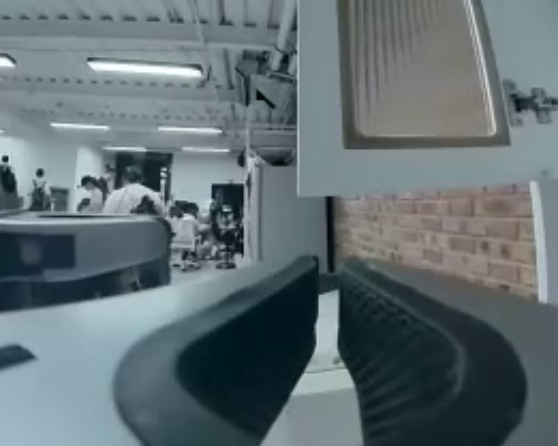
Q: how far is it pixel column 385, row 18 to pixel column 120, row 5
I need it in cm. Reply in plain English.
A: It's about 299.3 cm.
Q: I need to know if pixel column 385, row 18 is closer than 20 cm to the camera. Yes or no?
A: No.
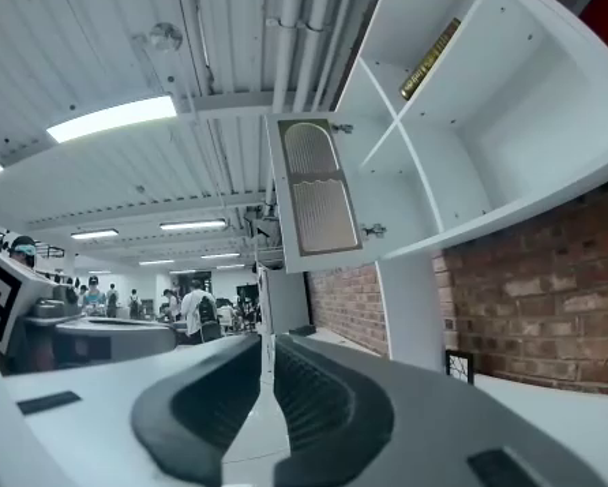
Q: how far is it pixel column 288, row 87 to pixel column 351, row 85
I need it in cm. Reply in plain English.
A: It's about 123.3 cm.
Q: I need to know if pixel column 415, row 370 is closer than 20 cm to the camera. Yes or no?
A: Yes.
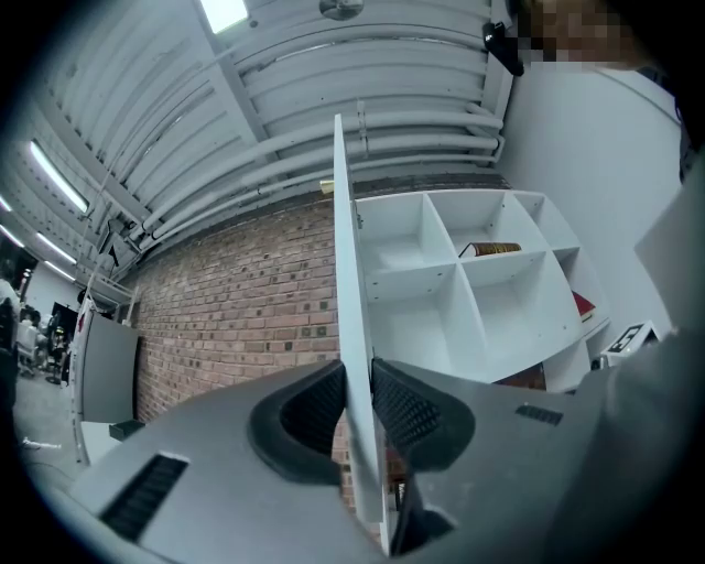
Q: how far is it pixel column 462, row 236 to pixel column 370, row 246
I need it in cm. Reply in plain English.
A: It's about 45.7 cm.
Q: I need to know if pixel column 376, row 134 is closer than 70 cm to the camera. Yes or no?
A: No.
